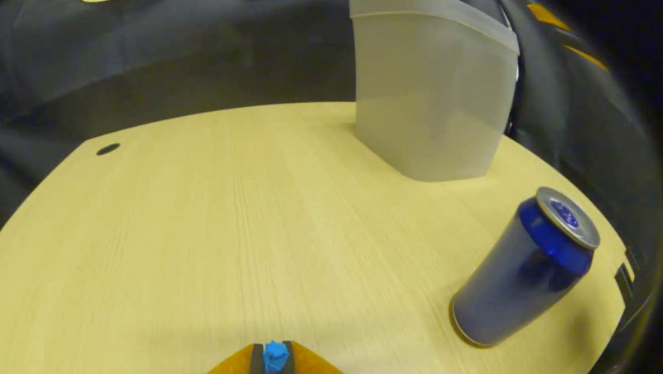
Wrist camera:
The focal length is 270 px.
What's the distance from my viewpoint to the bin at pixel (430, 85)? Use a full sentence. The bin at pixel (430, 85) appears at a camera distance of 27 centimeters.
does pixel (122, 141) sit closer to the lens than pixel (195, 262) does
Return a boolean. False
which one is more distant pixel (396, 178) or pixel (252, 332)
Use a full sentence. For pixel (396, 178) versus pixel (252, 332), the deeper object is pixel (396, 178).
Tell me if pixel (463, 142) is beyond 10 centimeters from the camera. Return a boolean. True
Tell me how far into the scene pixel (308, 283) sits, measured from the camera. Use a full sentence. The camera depth at pixel (308, 283) is 19 centimeters.
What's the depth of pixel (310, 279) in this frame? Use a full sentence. The depth of pixel (310, 279) is 19 centimeters.
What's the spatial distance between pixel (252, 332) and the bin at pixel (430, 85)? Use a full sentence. The direct distance between pixel (252, 332) and the bin at pixel (430, 85) works out to 32 centimeters.
